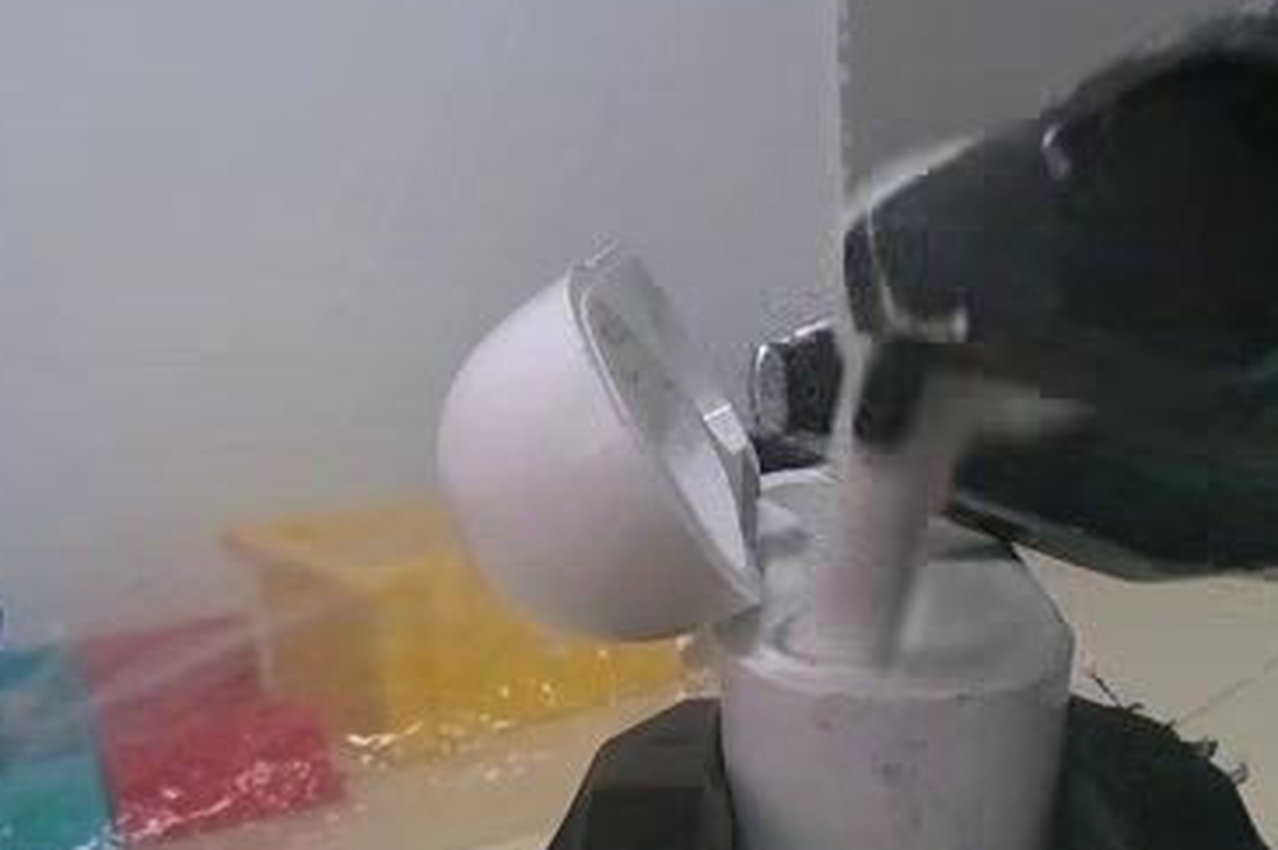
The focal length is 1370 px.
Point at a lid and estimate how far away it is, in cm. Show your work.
Pixel: (561, 445)
Edge pixels: (508, 318), (689, 630)
Size in the image = √((689 − 508)² + (630 − 318)²) = 361 px
Physical size ≈ 2.0 cm
Distance = focal length × physical size / size in the image = 1370 × 2.0 / 361 = 7.6 cm
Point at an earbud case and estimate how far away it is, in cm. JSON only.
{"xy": [891, 834], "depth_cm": 7.5}
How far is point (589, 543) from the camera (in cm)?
7.1
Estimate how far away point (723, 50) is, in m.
0.852
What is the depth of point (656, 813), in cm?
7.6
